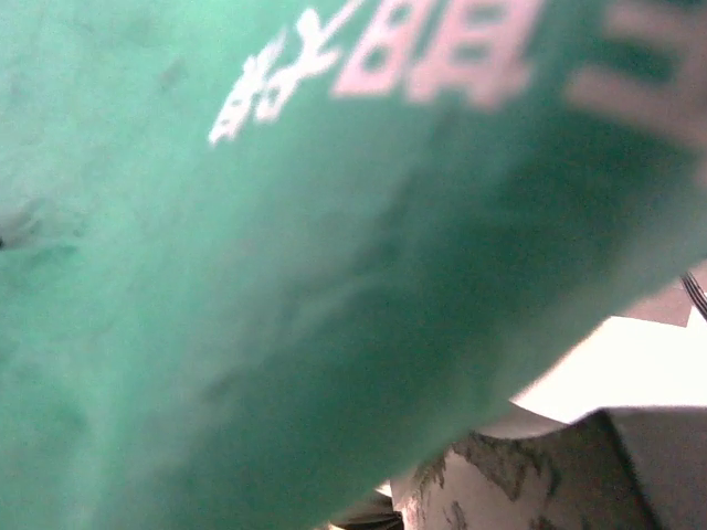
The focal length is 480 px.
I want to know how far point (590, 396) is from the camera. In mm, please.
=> Estimated at 403 millimetres.
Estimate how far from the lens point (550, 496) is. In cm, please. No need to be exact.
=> 4 centimetres.
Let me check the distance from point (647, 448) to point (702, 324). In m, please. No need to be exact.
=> The distance is about 0.35 metres.
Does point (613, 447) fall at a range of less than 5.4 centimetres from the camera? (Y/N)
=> Y
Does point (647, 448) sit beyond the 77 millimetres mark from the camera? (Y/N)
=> N
